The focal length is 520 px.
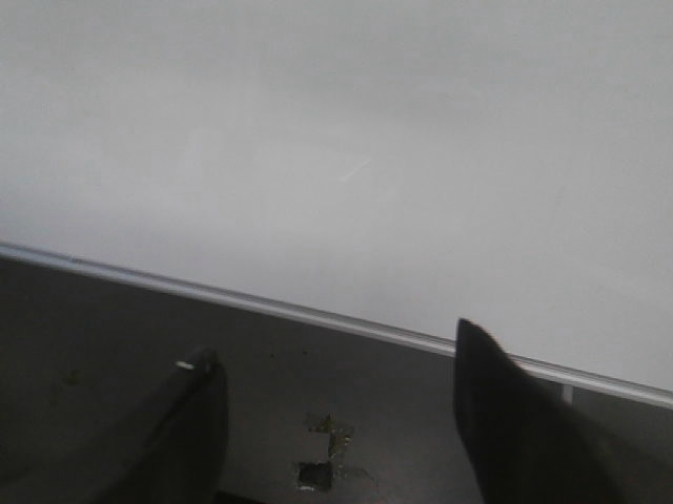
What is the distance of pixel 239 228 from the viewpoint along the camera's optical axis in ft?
1.243

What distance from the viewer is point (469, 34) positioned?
26.4 cm

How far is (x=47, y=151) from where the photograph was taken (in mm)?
370

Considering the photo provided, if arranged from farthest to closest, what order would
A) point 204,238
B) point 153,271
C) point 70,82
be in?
point 153,271 → point 204,238 → point 70,82

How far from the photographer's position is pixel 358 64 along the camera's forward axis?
0.285 meters

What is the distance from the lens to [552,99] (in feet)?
0.903

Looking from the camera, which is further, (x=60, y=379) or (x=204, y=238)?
(x=60, y=379)

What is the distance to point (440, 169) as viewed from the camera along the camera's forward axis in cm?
31.4

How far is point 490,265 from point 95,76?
281 millimetres

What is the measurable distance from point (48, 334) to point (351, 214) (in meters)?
1.017

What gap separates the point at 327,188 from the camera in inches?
13.39

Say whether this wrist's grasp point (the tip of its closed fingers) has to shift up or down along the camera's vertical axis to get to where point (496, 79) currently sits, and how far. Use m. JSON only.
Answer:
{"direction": "up", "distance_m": 0.117}

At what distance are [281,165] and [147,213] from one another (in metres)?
0.121

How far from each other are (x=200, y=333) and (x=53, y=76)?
85.3cm

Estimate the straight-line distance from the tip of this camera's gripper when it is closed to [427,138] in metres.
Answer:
0.214

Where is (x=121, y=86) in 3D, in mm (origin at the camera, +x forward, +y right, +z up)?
(324, -131, 95)

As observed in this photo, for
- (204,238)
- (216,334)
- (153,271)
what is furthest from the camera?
(216,334)

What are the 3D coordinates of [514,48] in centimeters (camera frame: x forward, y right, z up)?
(26.4, 9.2, 9.7)

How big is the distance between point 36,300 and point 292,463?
2.176 feet

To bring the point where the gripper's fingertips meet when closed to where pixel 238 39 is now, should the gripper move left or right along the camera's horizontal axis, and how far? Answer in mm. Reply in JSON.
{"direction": "left", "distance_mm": 56}

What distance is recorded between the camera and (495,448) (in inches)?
3.64

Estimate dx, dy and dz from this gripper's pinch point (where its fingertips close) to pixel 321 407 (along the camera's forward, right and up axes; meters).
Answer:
(0.937, -0.028, -0.309)

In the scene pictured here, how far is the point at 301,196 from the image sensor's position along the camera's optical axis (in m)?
0.349

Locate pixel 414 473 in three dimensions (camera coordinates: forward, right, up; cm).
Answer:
(100.6, 15.7, -45.0)

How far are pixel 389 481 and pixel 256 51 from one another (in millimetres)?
922

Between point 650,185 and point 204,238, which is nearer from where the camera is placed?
point 650,185

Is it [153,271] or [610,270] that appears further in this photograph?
[153,271]
